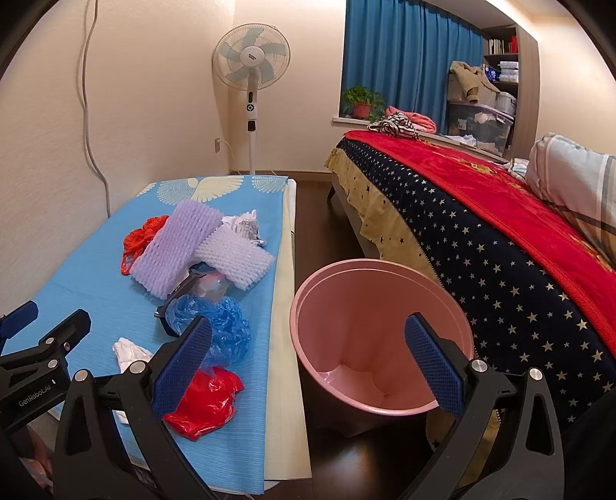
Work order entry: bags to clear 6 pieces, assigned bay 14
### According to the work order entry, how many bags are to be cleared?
The work order lists 6 pieces to clear.

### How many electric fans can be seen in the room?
There is one electric fan.

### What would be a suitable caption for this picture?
A gripper faces a table of crumpled bags and packaging beside an empty pink bin in a bedroom.

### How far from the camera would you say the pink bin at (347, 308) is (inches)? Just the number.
15.7

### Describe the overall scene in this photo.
This is a bedroom with a bed on the right, covered in red and star-patterned fabric, and a table with a blue cover on the left. Crumpled plastic bags and foam netting lie on the table, and an open pink bin stands between the table and the bed. A standing fan, a blue curtain and a shelf with stored items are in the background.

